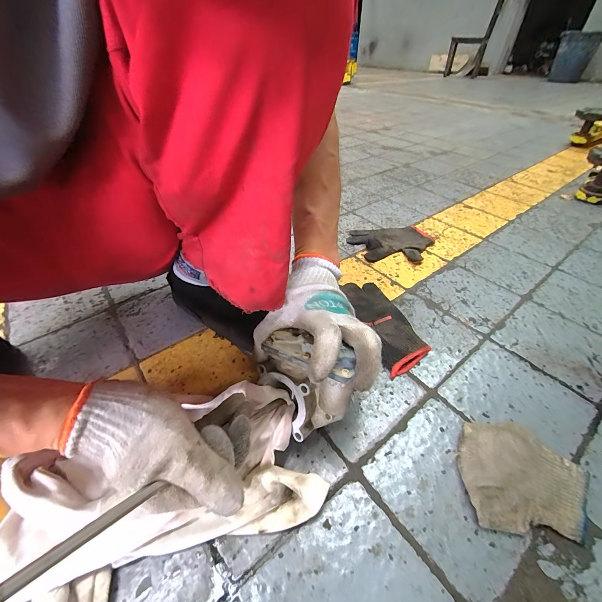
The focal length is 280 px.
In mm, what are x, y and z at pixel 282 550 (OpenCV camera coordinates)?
(-17, 239, 273)

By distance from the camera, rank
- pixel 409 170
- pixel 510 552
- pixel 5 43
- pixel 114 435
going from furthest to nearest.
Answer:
pixel 409 170 → pixel 510 552 → pixel 114 435 → pixel 5 43

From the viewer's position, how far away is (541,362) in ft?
1.43

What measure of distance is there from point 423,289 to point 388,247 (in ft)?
0.46

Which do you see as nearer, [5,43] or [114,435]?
[5,43]

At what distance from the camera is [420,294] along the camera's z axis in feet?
1.79

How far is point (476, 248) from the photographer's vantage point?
0.67 m

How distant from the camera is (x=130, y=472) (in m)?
0.20

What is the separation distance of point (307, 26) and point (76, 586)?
44.7 cm

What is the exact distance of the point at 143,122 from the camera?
17.8cm

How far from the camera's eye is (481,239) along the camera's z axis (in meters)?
0.70

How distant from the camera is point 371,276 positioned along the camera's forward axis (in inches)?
23.04

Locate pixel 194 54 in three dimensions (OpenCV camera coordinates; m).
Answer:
(-0.056, -0.131, 0.152)

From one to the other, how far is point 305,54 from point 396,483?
1.268 ft

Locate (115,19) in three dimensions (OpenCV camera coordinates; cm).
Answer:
(-9.4, -14.3, 14.5)

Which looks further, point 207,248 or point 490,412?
point 490,412

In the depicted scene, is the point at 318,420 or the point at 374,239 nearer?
the point at 318,420

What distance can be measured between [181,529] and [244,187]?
328mm

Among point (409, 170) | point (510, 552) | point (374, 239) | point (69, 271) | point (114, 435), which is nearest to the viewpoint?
point (114, 435)

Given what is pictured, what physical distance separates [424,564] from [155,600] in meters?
0.24

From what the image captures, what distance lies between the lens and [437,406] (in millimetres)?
379

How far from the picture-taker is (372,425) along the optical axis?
36.1 cm

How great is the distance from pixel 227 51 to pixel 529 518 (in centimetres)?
45.5
